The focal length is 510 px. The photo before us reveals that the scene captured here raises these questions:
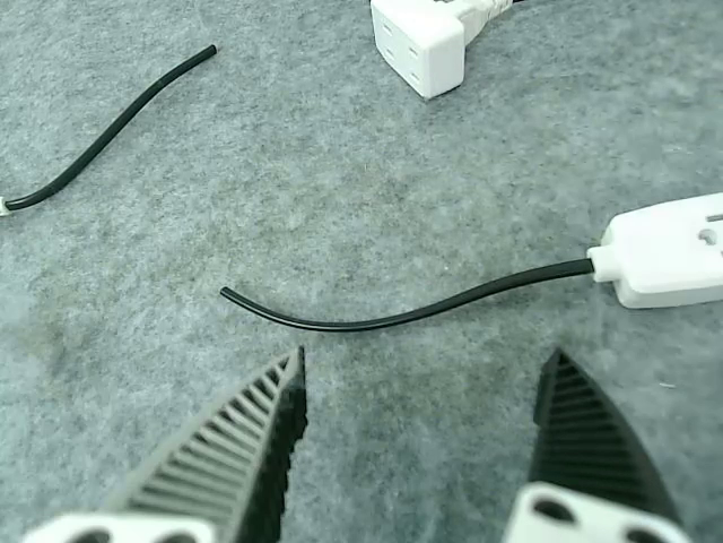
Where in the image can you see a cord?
[339, 325]

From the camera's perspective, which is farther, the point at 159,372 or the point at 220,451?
the point at 159,372

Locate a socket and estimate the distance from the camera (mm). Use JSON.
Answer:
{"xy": [667, 263], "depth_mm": 153}

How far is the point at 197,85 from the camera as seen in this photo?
25.3cm

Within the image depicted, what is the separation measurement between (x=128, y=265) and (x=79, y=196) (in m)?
0.051

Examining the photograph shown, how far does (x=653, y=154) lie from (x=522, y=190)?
0.160 ft

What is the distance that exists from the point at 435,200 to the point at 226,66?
0.445ft

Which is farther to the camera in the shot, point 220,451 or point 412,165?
point 412,165

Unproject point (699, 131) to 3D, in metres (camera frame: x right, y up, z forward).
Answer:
(0.126, 0.052, 0.189)

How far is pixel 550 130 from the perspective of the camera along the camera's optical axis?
202 millimetres

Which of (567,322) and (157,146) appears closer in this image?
(567,322)

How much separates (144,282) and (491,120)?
15.5 centimetres

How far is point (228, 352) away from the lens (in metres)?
0.183

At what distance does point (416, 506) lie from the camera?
0.150 metres

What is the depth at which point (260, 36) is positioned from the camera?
0.861ft

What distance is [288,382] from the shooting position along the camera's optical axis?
0.109m

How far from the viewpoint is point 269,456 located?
0.293 feet

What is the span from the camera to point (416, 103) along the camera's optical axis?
0.222 metres

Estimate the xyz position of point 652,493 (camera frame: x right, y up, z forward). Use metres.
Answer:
(0.040, -0.030, 0.070)
